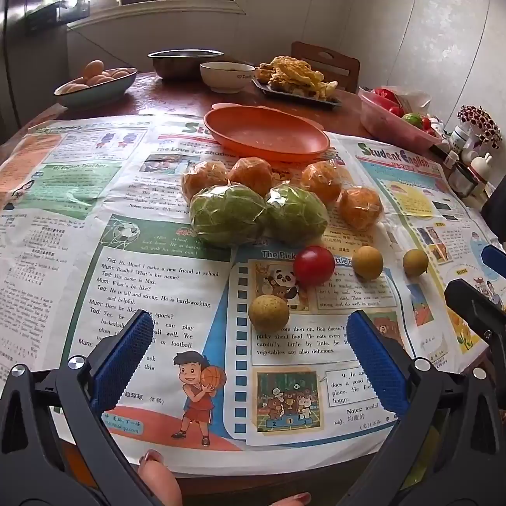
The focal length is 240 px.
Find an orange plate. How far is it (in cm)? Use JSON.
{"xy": [264, 132], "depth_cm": 30.4}
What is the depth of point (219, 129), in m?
0.276
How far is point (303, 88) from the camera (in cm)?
45.2
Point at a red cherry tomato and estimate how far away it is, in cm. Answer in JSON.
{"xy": [314, 264], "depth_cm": 15.6}
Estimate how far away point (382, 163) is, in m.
0.329
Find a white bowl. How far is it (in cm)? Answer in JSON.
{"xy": [224, 76], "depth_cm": 36.8}
